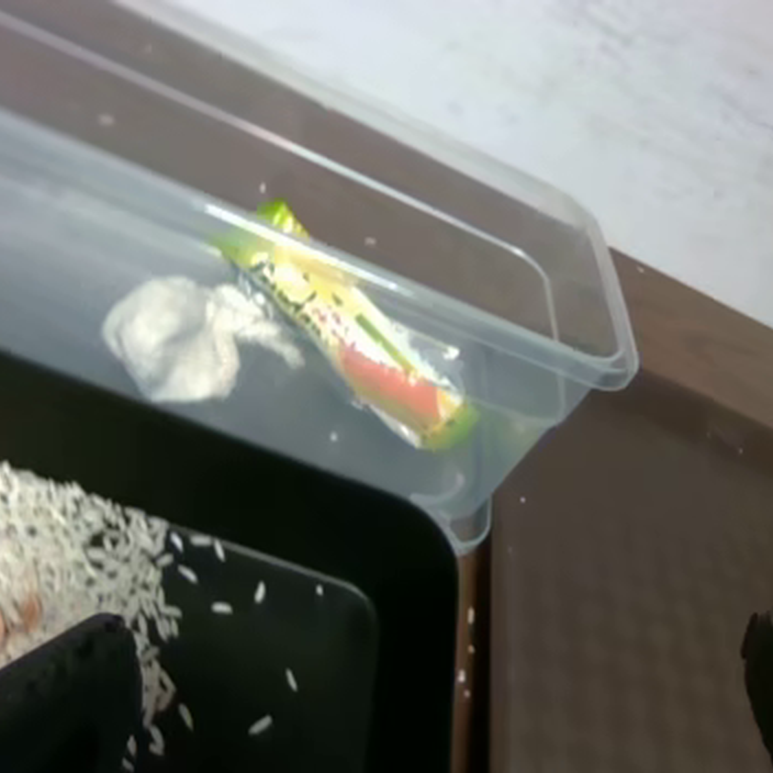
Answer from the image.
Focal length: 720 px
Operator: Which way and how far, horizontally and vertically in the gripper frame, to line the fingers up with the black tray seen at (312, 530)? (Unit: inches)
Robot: Left 1.7 inches / down 3.0 inches
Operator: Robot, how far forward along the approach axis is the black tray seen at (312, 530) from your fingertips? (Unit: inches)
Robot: 5.0 inches
